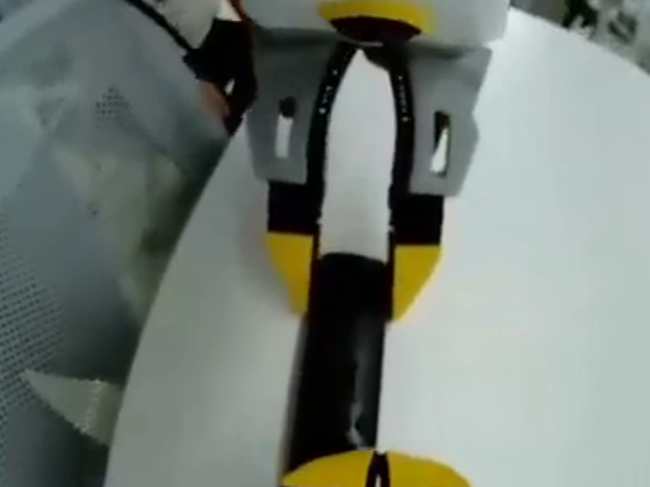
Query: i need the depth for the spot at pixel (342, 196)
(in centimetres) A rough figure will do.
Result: Maybe 24 centimetres.
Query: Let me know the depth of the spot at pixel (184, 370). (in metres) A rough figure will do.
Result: About 0.17 metres.
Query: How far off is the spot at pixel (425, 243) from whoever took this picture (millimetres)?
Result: I'd estimate 152 millimetres.
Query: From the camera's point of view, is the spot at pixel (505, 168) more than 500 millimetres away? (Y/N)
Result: N
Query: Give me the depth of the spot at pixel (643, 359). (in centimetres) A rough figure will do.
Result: It's 18 centimetres away.
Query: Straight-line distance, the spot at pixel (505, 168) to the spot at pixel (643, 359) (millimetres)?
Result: Roughly 183 millimetres in a straight line.
